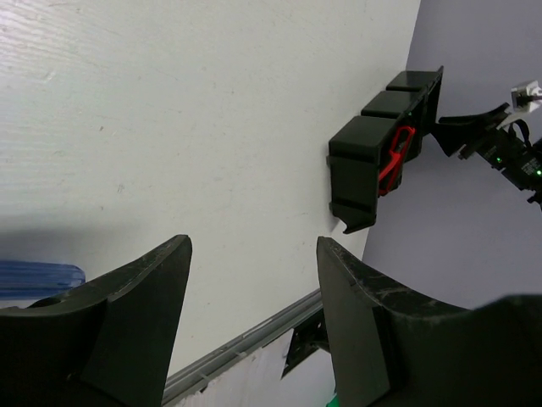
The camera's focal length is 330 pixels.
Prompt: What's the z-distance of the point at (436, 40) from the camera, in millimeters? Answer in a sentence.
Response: The estimated depth of the point at (436, 40) from the camera is 739mm.

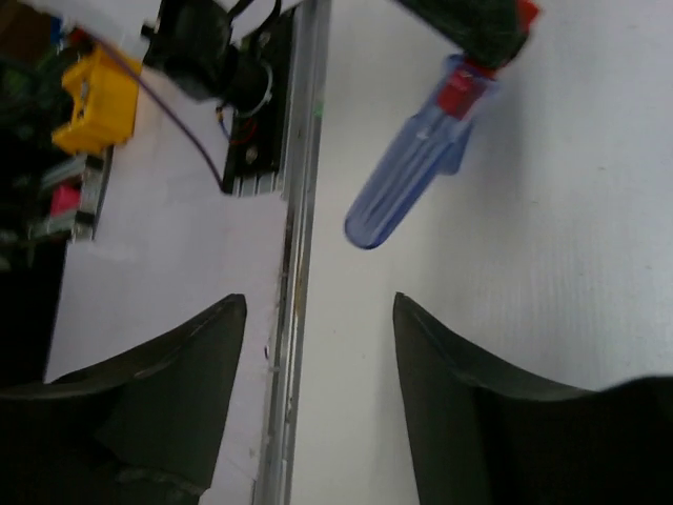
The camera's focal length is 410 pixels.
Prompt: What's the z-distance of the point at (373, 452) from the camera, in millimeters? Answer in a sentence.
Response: The estimated depth of the point at (373, 452) from the camera is 322mm.

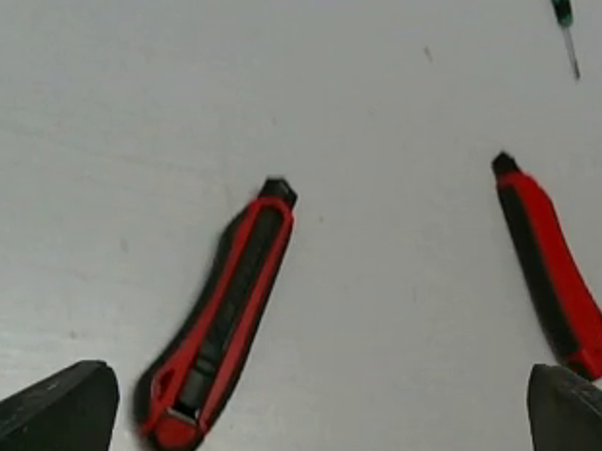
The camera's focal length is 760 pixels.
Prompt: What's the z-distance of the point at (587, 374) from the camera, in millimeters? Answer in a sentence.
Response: The estimated depth of the point at (587, 374) from the camera is 450mm.

